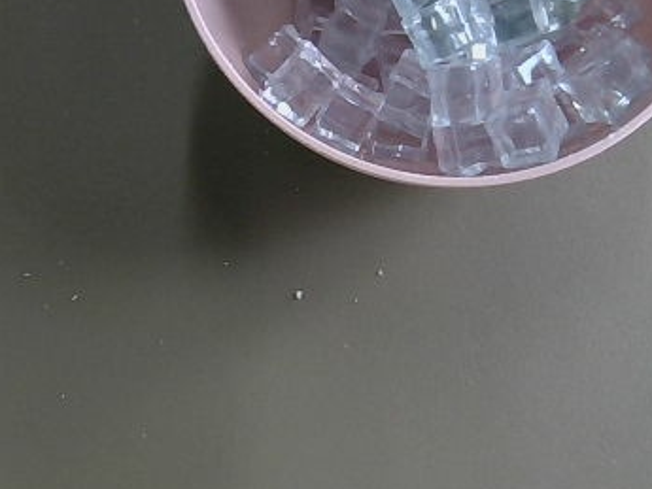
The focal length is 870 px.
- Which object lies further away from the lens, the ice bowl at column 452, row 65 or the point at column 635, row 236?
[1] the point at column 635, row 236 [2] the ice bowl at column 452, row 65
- 1
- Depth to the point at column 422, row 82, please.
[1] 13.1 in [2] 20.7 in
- 1
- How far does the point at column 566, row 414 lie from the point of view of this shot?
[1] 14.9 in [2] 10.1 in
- 1
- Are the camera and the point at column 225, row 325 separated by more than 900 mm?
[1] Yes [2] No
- 2
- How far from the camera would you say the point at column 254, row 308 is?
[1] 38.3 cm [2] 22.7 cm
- 1
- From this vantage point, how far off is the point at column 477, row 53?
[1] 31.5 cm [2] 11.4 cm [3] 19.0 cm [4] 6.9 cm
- 1
